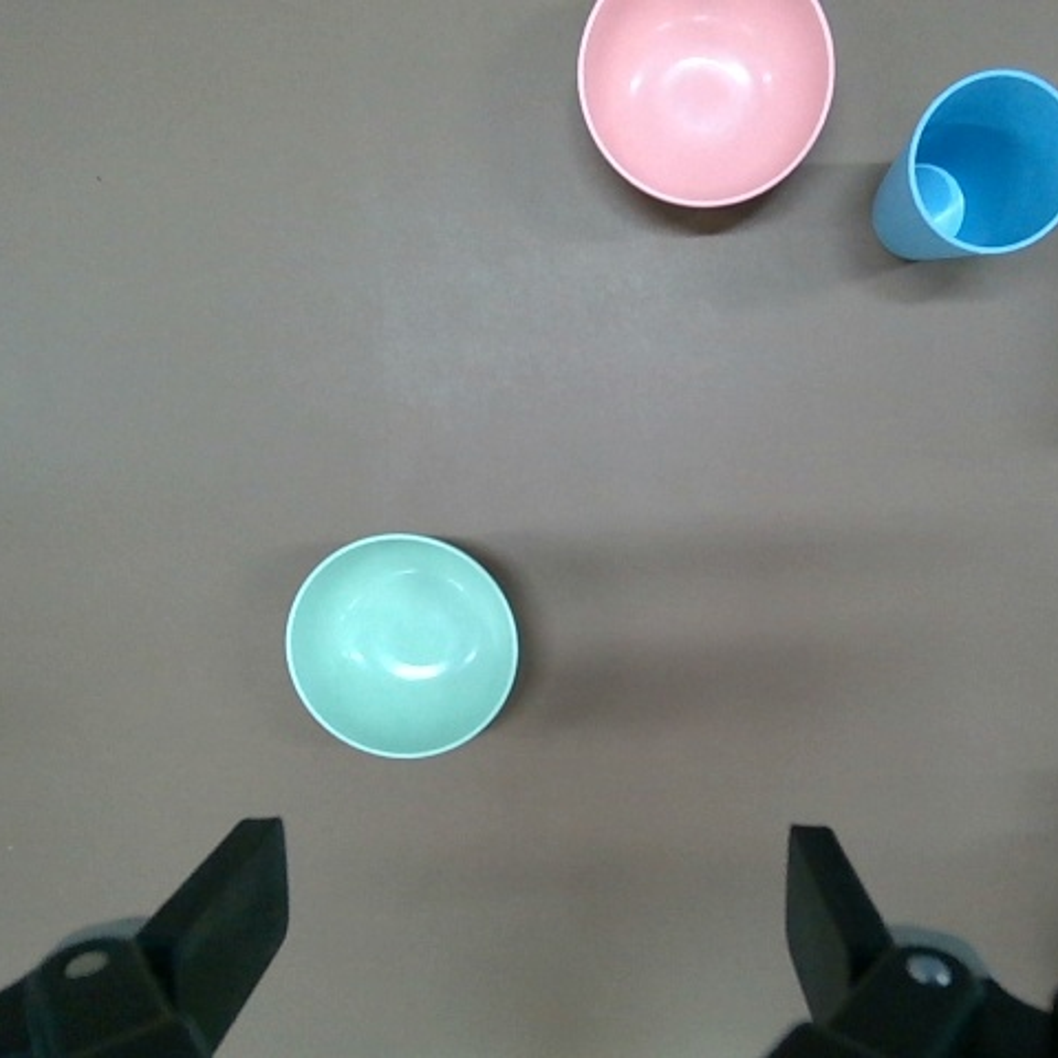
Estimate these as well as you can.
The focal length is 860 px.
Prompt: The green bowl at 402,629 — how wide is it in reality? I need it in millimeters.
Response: 134 millimeters

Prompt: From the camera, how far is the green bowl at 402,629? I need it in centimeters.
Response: 54.0 centimeters

